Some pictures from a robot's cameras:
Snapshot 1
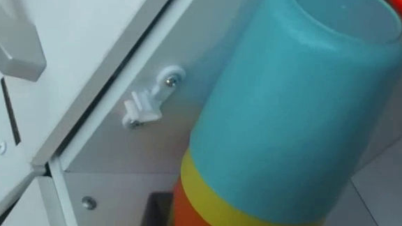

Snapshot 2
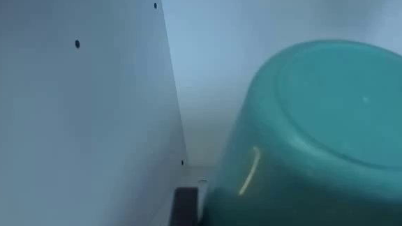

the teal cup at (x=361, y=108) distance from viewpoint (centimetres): 12.3
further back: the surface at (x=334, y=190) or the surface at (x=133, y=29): surface at (x=133, y=29)
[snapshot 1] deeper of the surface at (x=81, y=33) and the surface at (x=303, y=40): surface at (x=81, y=33)
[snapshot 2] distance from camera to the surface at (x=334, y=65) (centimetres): 13.3
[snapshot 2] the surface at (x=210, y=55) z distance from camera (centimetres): 45.4
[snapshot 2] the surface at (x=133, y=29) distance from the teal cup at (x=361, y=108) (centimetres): 29.3
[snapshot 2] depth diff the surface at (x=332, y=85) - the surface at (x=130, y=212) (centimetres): -25.6
